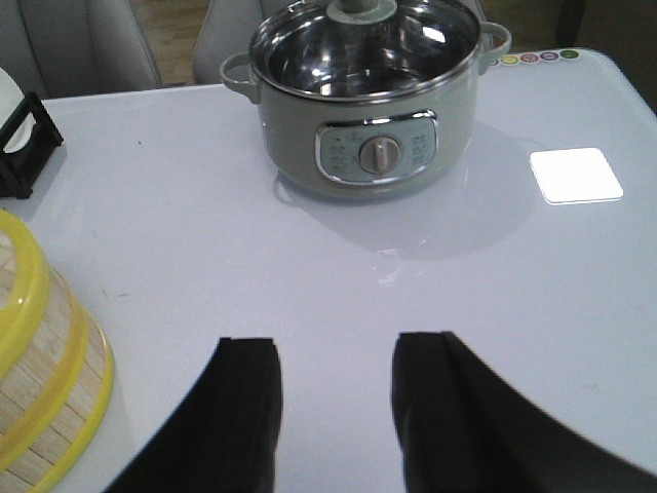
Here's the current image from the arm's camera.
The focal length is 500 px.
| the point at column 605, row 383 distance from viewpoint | 15.6 inches |
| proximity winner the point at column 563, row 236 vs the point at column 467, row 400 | the point at column 467, row 400 |
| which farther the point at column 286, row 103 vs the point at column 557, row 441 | the point at column 286, row 103 |
